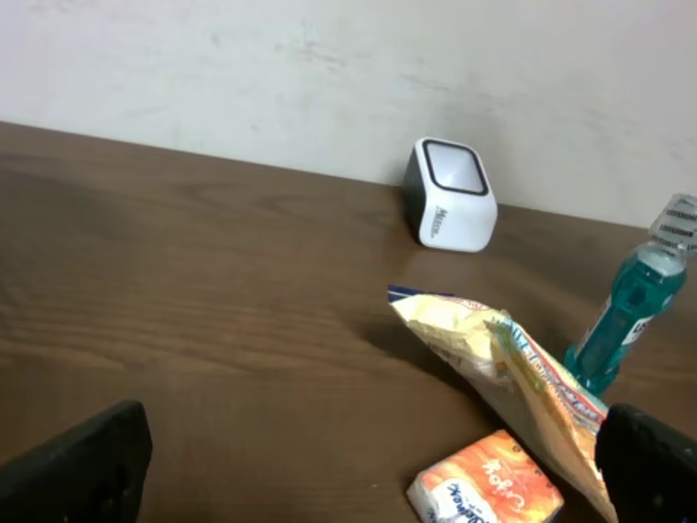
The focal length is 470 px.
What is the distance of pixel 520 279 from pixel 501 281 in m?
0.03

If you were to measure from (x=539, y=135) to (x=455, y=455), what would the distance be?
1.634 ft

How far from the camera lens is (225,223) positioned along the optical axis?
0.47m

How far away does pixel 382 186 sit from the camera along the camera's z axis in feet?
2.08

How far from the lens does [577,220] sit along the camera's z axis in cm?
71.4

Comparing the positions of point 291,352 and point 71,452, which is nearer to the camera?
point 71,452

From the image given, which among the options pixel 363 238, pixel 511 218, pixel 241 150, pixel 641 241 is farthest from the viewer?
pixel 641 241

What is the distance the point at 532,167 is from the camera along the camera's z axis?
0.66 metres

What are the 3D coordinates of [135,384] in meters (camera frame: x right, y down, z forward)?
(-0.129, 0.075, 0.292)

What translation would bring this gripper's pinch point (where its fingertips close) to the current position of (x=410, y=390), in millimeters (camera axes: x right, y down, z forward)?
(41, 59, 245)

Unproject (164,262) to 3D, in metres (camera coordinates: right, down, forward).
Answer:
(-0.151, 0.001, 0.396)

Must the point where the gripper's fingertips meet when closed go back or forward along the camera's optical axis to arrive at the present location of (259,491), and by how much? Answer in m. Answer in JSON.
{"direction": "forward", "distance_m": 0.158}

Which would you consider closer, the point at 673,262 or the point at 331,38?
the point at 673,262

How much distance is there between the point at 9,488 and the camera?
6.4 centimetres

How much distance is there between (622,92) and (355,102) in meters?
0.36

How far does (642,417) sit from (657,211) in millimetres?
800

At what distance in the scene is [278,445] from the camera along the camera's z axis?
28.0 cm

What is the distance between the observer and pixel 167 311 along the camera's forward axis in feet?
1.15

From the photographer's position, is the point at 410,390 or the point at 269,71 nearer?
the point at 410,390

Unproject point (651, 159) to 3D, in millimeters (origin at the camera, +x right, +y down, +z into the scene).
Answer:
(453, -153, 679)

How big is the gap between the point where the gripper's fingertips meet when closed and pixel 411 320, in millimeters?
211

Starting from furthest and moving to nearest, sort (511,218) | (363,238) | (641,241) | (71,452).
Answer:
1. (641,241)
2. (511,218)
3. (363,238)
4. (71,452)

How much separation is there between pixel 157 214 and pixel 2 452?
0.25m

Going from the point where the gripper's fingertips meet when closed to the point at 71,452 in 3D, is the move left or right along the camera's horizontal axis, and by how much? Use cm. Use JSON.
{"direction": "left", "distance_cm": 4.7}

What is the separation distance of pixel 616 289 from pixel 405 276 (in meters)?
0.19

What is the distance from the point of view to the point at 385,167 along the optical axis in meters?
0.63

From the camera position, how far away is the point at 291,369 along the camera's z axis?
330mm
